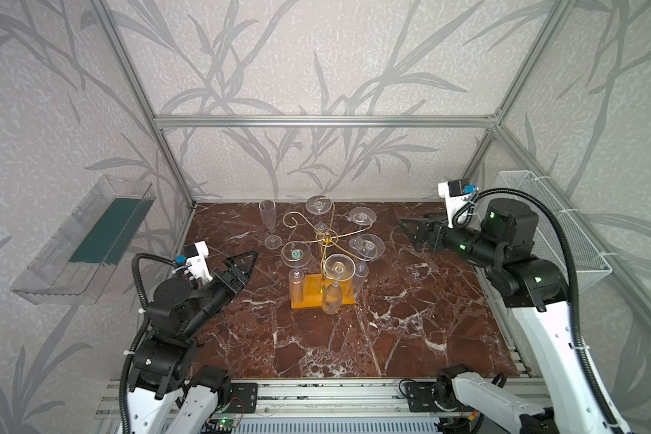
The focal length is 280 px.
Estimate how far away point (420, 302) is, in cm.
94.0
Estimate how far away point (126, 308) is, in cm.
86.0
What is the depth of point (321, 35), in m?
0.790
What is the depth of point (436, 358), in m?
0.822
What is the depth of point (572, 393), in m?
0.371
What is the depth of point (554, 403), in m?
0.400
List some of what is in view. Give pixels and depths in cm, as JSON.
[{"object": "green circuit board", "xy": [223, 422], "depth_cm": 71.5}]
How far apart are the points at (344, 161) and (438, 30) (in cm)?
50.2
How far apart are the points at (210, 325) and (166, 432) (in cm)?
35.1
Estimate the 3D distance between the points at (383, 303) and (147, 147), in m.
0.978
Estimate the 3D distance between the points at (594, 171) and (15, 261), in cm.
128.2
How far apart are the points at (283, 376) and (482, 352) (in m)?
0.600
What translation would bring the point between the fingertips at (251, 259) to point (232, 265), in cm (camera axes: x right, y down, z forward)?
-1.7, 0.2, -9.2
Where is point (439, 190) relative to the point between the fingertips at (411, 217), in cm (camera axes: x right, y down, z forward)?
2.2, -5.3, -8.8
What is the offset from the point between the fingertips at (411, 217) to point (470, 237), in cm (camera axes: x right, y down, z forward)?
6.4, 4.0, -12.4
